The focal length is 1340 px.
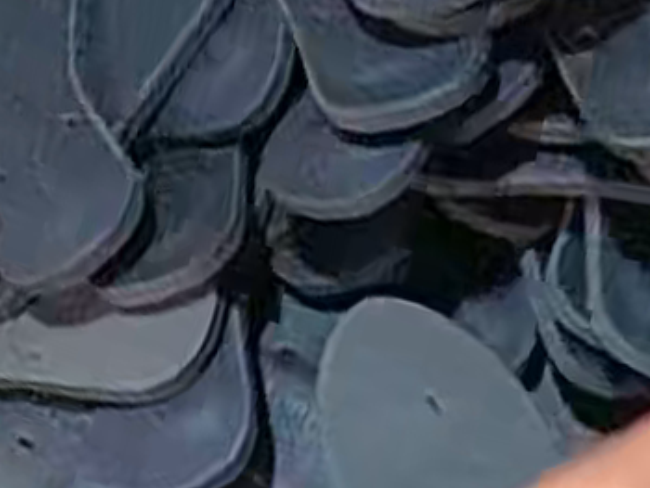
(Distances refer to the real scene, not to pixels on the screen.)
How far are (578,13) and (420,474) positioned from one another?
0.187m

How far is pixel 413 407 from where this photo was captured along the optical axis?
539 mm

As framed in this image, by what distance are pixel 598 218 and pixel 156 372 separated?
0.619ft

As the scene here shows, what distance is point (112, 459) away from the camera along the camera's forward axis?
530 millimetres

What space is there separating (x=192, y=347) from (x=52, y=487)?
0.271ft

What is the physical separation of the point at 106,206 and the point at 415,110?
0.129m

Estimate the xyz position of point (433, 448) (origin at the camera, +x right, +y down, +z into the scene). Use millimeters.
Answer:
(43, 82, 538)

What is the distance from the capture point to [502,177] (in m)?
0.558

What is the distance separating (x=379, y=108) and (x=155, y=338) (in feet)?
0.419

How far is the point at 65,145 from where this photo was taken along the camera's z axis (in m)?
0.549

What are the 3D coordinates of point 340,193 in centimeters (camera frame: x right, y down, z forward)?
(0.6, -2.1, 56.5)

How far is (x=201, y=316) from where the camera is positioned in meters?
0.528

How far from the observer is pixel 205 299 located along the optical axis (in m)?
0.528

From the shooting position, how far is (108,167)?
53.6 centimetres

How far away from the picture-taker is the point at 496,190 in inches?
22.11

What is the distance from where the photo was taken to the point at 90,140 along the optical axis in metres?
0.543

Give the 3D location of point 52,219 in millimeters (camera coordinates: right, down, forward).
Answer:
(-112, -10, 544)

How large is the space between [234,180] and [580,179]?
0.456 ft
